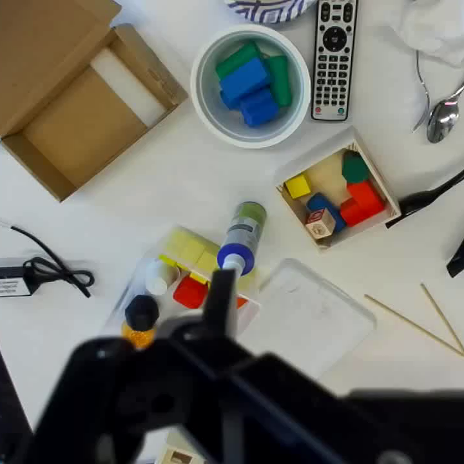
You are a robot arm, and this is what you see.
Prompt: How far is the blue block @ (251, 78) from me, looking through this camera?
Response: Approximately 59.4 centimetres.

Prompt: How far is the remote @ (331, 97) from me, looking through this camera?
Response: Approximately 64.9 centimetres.

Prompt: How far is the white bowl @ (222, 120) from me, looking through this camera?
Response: Approximately 67.4 centimetres.

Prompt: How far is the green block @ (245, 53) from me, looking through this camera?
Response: Approximately 60.4 centimetres.

